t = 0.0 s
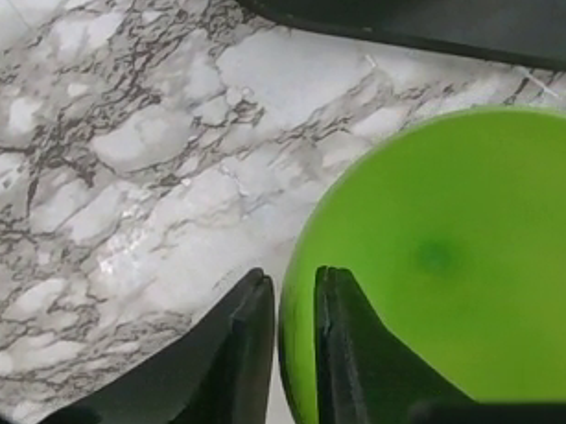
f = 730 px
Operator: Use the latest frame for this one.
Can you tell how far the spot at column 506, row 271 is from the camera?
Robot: 17 cm
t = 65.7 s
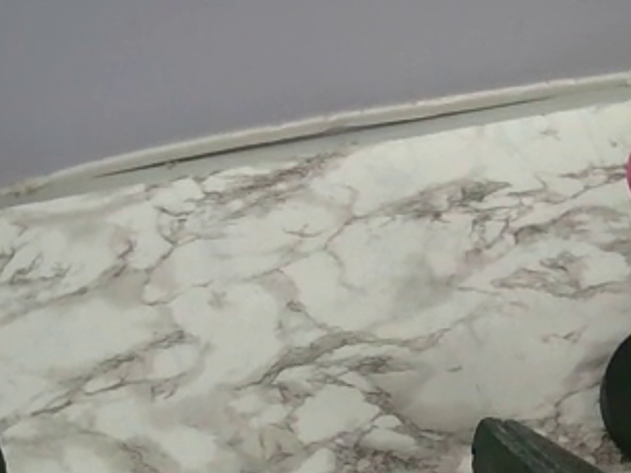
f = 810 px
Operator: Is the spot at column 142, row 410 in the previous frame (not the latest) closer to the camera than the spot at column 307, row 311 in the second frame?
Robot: Yep
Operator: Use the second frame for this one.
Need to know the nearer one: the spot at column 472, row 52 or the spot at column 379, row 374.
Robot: The spot at column 379, row 374
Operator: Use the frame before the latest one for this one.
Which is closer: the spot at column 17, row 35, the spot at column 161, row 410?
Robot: The spot at column 161, row 410
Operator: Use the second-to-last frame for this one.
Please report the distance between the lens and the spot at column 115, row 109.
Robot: 29 cm
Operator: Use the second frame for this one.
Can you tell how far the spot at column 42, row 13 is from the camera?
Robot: 63 cm
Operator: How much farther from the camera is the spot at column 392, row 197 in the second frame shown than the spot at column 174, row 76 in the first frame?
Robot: 38 cm
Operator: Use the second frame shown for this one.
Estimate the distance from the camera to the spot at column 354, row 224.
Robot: 66 cm
